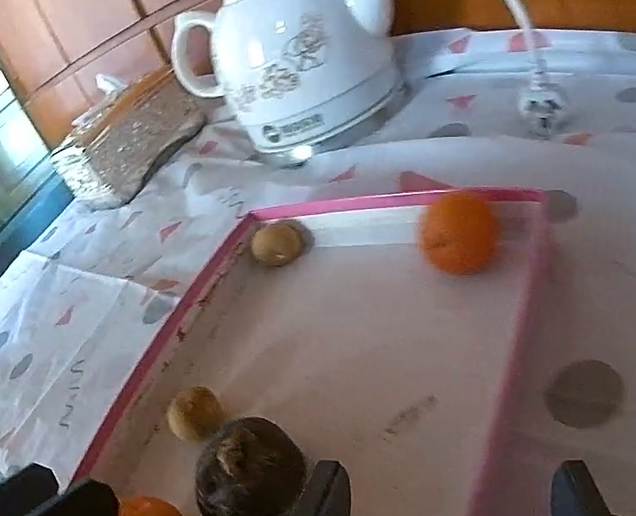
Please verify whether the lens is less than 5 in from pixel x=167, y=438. No.
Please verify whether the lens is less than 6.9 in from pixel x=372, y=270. No.
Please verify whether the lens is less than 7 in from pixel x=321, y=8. No.
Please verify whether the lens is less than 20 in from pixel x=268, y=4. Yes.
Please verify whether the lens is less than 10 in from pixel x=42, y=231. No.
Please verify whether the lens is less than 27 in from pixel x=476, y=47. Yes.
